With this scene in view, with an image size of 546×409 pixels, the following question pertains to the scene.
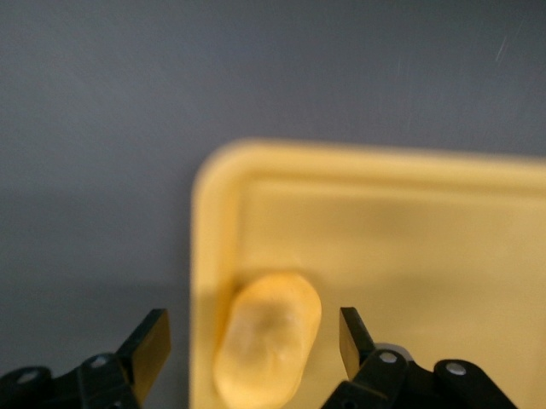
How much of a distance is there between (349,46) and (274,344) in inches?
7.55

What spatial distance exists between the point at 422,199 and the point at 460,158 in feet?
0.131

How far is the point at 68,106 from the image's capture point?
0.687ft

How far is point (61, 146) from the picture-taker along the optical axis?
213mm

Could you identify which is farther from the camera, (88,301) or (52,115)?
(88,301)

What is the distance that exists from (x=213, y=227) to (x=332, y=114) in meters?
0.108

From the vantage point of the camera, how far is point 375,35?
21.5 cm

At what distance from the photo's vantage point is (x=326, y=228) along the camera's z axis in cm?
23.1

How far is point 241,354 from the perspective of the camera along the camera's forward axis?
188mm

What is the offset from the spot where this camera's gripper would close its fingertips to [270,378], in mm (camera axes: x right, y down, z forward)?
(7, 34, 20)

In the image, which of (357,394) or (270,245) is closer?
(357,394)

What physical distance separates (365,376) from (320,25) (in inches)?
7.99

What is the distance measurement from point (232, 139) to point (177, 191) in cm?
5.1

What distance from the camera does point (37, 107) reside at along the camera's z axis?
208 mm

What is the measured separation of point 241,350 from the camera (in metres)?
0.189

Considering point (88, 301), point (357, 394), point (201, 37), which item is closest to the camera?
point (357, 394)

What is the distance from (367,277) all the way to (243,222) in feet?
0.323

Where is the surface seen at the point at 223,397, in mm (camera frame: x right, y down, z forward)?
(-31, 111, 192)

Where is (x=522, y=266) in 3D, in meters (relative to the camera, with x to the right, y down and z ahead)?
(0.187, 0.044, 0.248)

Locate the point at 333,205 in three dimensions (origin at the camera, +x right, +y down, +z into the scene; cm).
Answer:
(4.0, -0.2, 22.9)

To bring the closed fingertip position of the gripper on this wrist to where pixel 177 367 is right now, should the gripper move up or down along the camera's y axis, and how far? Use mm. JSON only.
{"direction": "down", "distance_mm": 57}

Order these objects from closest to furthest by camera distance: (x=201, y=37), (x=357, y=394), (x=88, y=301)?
1. (x=357, y=394)
2. (x=201, y=37)
3. (x=88, y=301)

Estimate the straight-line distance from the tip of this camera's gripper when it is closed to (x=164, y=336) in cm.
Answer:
4.3

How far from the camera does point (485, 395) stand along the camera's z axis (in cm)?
8.9

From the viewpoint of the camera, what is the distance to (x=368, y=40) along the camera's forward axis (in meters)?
0.215

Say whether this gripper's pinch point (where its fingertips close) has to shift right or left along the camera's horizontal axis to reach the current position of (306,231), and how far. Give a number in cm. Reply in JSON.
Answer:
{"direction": "right", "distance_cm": 3.2}
